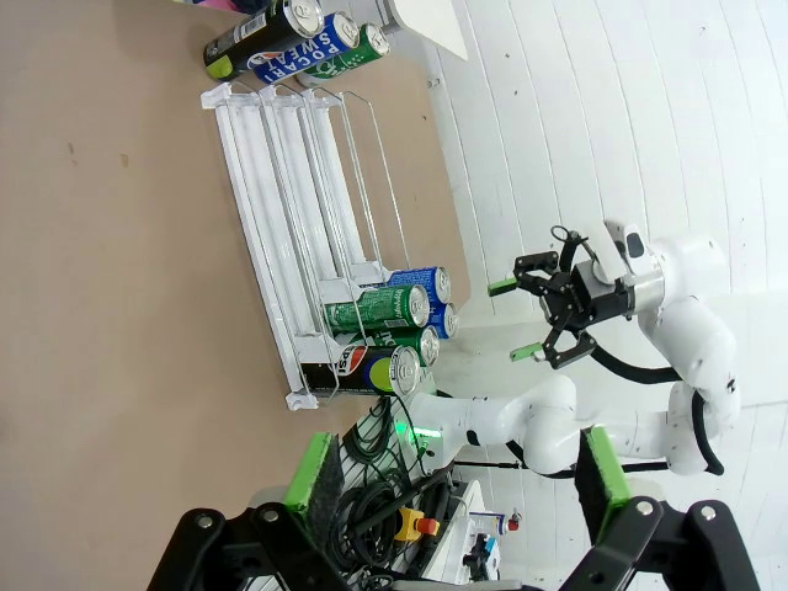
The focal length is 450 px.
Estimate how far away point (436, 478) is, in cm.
108.5
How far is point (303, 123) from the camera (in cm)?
56.5
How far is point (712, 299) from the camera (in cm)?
159.0
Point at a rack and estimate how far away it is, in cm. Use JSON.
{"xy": [310, 264], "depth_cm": 56.0}
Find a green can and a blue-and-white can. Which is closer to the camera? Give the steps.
Green can: at (400, 307), depth ≈ 50.7 cm
Blue-and-white can: at (434, 277), depth ≈ 57.5 cm
Depths: 50.7 < 57.5
Closer: green can
